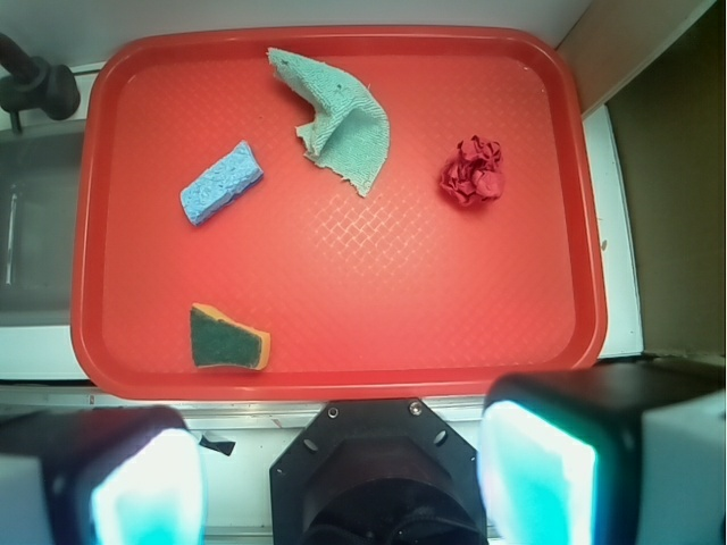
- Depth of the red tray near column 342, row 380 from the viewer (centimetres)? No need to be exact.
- 27 centimetres
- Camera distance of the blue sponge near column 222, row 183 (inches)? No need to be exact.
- 11 inches
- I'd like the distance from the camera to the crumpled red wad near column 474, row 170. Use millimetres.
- 268 millimetres
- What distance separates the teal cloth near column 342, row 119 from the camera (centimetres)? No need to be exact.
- 28 centimetres
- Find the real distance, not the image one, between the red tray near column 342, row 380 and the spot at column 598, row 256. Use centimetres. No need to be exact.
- 22 centimetres
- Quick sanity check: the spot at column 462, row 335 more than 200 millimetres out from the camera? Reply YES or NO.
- YES
